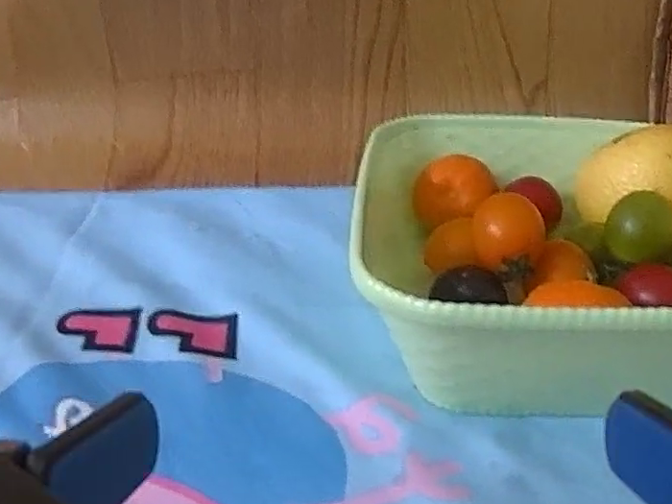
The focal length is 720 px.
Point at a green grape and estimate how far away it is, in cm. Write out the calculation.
Position in the image: (640, 225)
Edge pixels: (639, 190), (639, 264)
Size in pixels = 264 - 190 = 74 px
Real size: about 2.9 cm
Depth = focal length * real size / size in pixels = 720 * 2.9 / 74 = 28.2 cm
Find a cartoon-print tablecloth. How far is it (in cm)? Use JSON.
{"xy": [230, 266], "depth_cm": 31.3}
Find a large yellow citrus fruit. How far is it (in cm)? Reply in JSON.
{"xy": [646, 173], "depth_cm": 28.1}
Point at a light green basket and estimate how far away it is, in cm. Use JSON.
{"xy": [584, 360], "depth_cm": 20.4}
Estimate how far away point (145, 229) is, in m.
0.339
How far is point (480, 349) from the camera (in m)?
0.204
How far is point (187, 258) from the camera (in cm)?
31.6
